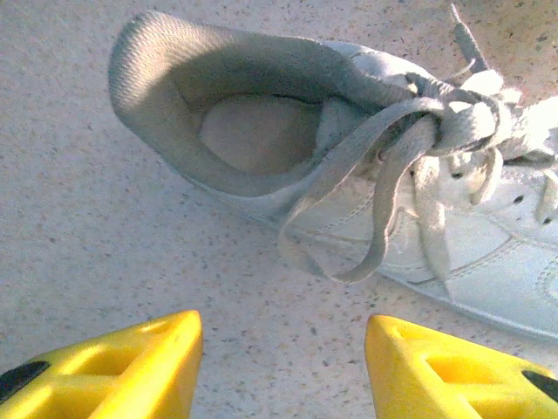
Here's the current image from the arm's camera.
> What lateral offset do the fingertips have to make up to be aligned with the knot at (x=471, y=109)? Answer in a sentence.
Measured left/right from the fingertips, the knot at (x=471, y=109) sits 5.0 cm right.
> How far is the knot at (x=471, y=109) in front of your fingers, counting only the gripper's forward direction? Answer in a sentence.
To be level with the knot at (x=471, y=109), the gripper must still advance 2.7 cm.
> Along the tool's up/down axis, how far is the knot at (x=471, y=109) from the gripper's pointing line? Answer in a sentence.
Relative to where the jaws point in the wrist view, the knot at (x=471, y=109) is 5.5 cm up.
